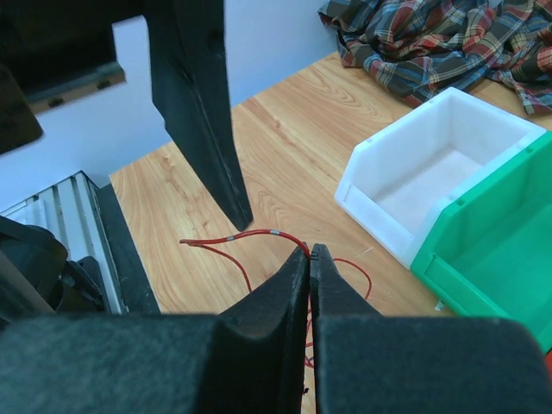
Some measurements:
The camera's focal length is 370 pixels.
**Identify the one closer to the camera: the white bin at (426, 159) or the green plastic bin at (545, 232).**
The green plastic bin

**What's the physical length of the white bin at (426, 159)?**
18.5cm

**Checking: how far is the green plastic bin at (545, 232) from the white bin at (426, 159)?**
15.7cm

